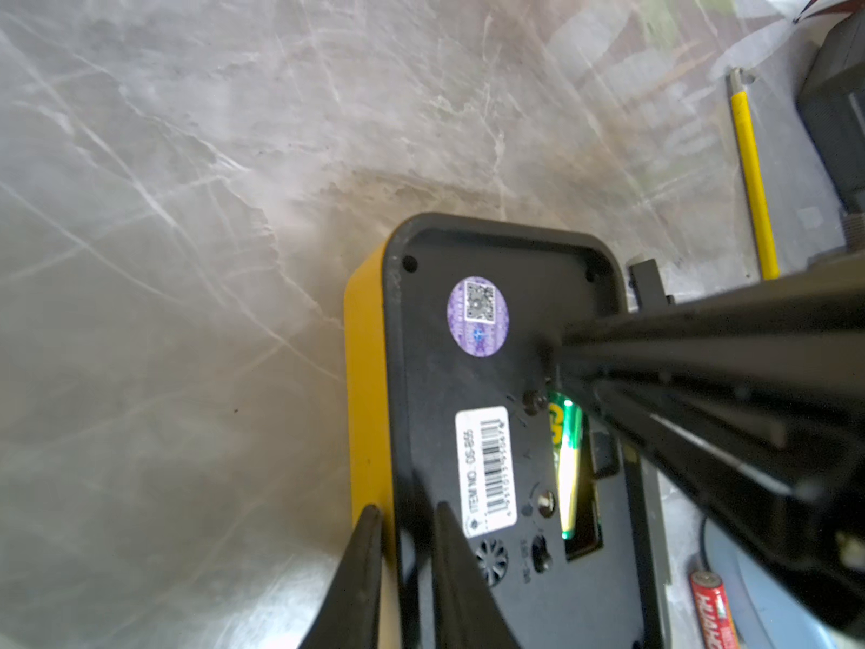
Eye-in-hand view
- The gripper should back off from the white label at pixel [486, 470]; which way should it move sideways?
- Left
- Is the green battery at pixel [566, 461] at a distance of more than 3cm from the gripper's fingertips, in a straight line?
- Yes
